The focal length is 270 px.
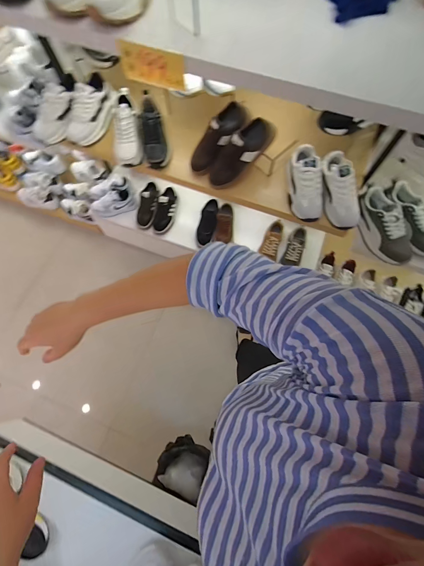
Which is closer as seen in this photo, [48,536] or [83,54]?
[48,536]

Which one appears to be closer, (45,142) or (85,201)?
(45,142)

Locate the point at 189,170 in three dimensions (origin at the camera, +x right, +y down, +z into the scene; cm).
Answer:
(-8.0, -40.7, 98.6)

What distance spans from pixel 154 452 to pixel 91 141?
129.7 centimetres

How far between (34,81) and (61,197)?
0.693 m

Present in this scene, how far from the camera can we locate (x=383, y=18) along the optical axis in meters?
0.749

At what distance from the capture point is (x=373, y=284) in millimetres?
1362

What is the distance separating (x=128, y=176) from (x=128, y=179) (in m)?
0.017

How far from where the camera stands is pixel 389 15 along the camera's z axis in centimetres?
72.7

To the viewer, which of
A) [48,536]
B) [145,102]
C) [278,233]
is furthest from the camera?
[278,233]

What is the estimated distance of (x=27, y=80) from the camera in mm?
1082

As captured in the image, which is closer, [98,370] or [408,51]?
[408,51]

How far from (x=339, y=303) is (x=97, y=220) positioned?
60.09 inches

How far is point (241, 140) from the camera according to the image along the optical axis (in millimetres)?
828

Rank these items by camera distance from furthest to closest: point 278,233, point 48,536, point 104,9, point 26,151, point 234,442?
1. point 26,151
2. point 278,233
3. point 48,536
4. point 104,9
5. point 234,442

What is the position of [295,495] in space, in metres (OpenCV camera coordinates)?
(0.069, 0.178, 0.227)

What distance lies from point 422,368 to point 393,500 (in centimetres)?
8.0

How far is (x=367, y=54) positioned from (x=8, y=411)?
2.381 m

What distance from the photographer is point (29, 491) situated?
34.7 cm

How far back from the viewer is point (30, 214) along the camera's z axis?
1.845 metres

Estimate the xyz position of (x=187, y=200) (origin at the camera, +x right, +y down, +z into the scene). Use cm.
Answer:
(-12.4, -42.4, 139.6)

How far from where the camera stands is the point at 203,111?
99.3 centimetres

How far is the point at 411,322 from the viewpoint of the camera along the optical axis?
0.633ft
